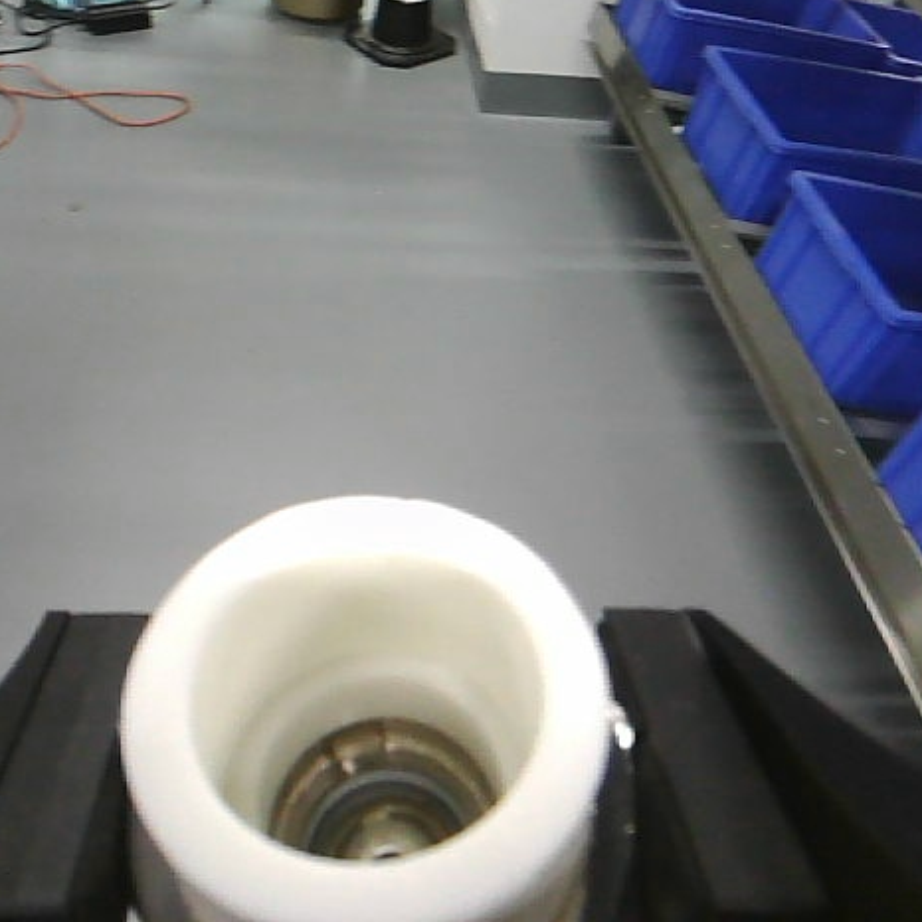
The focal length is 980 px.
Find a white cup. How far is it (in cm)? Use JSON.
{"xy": [368, 707], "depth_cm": 12.0}
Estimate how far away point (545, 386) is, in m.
1.851
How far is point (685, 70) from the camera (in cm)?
195.3
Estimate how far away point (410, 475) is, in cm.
166.2
